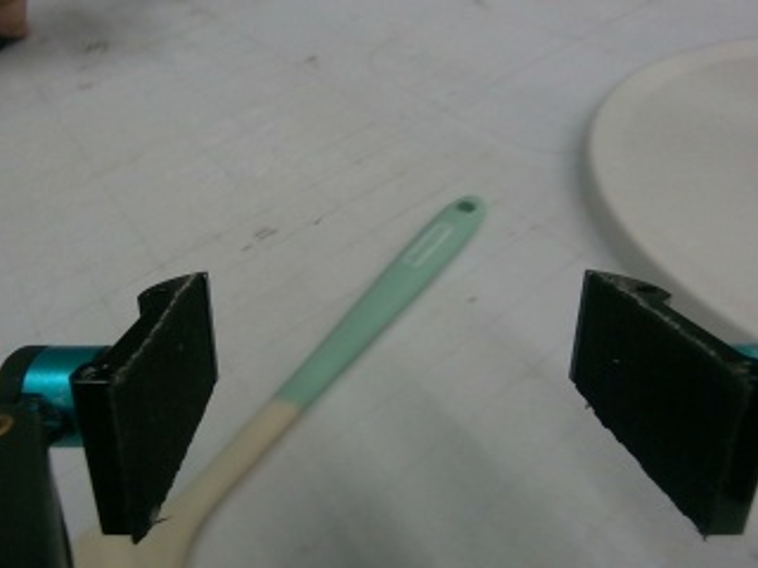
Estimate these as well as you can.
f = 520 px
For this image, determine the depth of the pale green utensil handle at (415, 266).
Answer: 18.5 cm or so.
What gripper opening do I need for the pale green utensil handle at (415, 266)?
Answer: Approximately 1.5 cm.
